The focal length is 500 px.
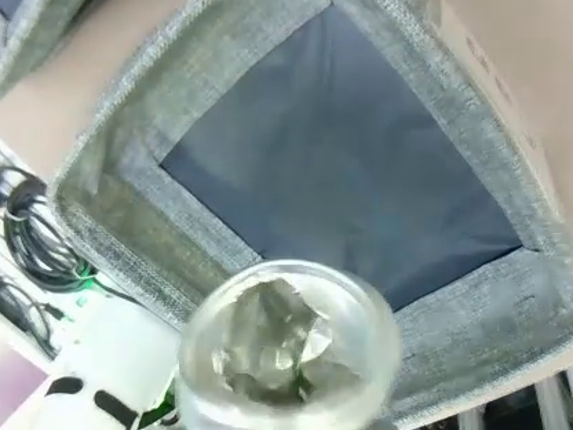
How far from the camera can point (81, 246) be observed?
284 mm

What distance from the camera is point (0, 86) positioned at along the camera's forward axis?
0.232 metres

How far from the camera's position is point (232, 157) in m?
0.321

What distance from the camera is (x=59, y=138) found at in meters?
0.345

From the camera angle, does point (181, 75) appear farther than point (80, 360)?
No

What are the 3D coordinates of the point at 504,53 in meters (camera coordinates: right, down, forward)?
(0.127, -0.097, 0.263)

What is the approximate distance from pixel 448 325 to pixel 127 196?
0.823 feet

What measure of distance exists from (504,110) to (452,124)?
5.2 centimetres

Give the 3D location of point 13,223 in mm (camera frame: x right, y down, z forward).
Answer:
(-338, 4, 553)

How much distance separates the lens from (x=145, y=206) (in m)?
0.344

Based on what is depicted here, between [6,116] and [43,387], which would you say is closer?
[6,116]

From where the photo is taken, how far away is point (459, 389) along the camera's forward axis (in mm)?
315

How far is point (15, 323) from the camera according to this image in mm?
658

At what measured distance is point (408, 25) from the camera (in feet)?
0.621

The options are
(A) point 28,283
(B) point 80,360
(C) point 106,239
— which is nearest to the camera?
(C) point 106,239

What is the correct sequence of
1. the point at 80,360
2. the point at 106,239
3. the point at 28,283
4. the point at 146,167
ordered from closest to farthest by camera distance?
the point at 106,239 < the point at 146,167 < the point at 80,360 < the point at 28,283

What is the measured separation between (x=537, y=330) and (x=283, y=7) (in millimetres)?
254

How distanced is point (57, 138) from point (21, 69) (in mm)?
109

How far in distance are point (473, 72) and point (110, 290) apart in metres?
0.500

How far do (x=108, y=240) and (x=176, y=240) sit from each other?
66 millimetres

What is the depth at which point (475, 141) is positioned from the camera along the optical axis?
27.8 cm

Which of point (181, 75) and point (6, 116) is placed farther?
point (6, 116)

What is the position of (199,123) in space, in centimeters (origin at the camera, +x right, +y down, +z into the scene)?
(-5.5, -5.9, 31.1)
